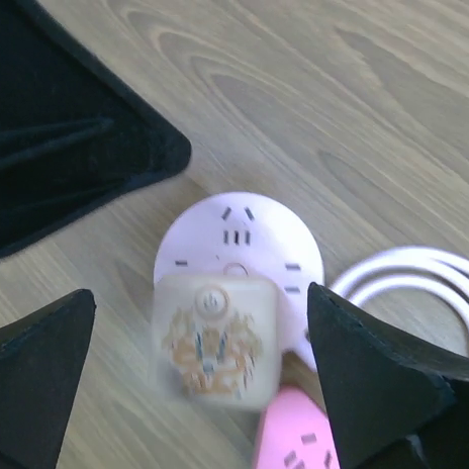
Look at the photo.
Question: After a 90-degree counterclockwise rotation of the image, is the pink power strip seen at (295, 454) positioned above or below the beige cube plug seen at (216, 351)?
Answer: Above

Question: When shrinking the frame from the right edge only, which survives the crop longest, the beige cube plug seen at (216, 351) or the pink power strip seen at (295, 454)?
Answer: The beige cube plug

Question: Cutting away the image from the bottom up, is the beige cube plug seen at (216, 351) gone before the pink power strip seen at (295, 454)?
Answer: No

